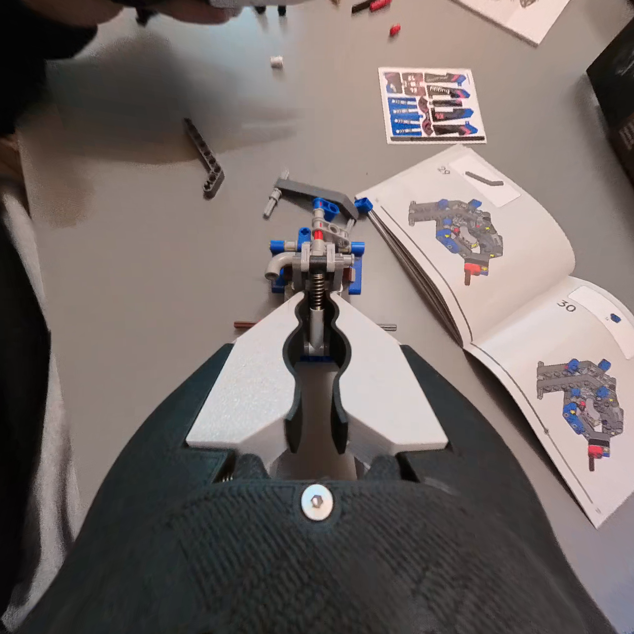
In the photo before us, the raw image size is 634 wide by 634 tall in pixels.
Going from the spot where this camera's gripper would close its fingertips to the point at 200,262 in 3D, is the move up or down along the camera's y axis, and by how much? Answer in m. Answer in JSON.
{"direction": "up", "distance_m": 0.024}

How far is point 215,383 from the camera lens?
0.259 ft

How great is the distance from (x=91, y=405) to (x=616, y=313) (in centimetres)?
34.2

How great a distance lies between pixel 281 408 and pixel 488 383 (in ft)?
0.548

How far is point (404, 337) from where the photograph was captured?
0.184m

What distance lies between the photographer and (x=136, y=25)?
0.227 m

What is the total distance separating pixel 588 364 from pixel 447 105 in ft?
0.751

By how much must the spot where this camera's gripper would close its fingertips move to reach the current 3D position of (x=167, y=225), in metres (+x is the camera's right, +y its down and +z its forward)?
(-0.107, -0.051, 0.038)

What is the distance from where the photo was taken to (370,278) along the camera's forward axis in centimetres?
19.1

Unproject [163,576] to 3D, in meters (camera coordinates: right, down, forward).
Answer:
(-0.024, 0.040, 0.041)

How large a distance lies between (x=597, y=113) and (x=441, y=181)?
174 mm

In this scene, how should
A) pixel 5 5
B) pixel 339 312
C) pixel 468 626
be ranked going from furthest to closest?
pixel 5 5 > pixel 339 312 > pixel 468 626

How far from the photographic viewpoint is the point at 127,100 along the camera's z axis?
211 mm

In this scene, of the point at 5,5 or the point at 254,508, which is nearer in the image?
the point at 254,508

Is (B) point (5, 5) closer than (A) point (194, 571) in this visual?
No

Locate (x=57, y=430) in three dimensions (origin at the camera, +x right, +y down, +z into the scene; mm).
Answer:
(-164, 72, 168)

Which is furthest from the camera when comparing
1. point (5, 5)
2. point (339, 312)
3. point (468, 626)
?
point (5, 5)

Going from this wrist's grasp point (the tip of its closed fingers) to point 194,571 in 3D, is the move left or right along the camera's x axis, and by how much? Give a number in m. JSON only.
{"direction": "left", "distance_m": 0.019}

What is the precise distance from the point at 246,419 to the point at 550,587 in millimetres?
64

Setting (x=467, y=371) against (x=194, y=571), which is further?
(x=467, y=371)

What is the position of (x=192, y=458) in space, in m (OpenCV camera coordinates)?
(-0.028, 0.032, 0.060)

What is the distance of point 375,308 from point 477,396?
0.089m

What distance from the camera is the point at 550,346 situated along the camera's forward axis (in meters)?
0.172

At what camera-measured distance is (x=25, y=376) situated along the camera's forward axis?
17.0 cm

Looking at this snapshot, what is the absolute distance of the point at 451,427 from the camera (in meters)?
0.067

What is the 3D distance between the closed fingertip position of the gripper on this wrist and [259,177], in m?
0.115

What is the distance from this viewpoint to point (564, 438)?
0.550 ft
